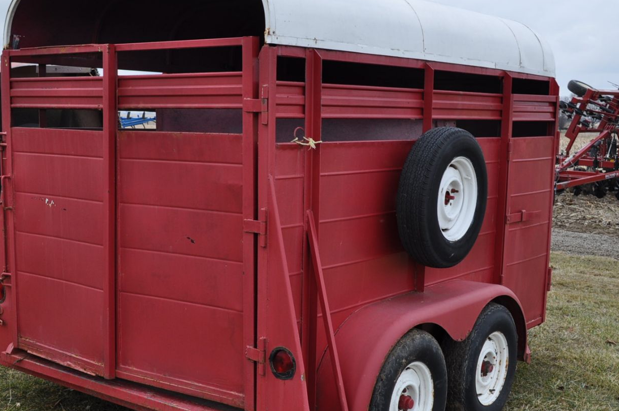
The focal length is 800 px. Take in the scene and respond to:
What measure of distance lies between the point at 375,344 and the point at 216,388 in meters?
0.87

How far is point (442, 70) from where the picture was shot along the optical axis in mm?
5283

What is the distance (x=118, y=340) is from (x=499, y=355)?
262 cm

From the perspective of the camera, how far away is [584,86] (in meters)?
21.1

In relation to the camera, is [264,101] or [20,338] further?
[20,338]

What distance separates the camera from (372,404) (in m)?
4.15

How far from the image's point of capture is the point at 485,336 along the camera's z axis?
518 cm

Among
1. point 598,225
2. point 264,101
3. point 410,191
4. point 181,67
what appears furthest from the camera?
point 598,225

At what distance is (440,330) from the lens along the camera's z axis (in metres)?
4.96

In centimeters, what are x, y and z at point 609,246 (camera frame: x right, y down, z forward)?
(529, 73, 1436)

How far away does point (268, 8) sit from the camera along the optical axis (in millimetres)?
3791

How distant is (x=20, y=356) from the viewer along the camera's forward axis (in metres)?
4.96

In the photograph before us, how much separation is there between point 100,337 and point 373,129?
214 centimetres

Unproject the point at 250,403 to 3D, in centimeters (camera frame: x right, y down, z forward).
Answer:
(-30, 100, 398)

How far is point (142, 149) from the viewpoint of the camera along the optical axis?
429 centimetres

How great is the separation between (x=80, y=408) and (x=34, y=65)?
2632mm

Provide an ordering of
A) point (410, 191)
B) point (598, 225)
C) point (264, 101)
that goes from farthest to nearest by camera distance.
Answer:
1. point (598, 225)
2. point (410, 191)
3. point (264, 101)

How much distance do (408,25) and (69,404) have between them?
3.31m

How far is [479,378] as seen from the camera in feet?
17.3

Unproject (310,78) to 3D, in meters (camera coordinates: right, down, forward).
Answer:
(0.00, -0.64, 4.09)

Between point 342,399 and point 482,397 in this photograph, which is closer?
point 342,399

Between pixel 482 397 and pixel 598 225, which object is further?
pixel 598 225

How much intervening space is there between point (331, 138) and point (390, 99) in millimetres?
538
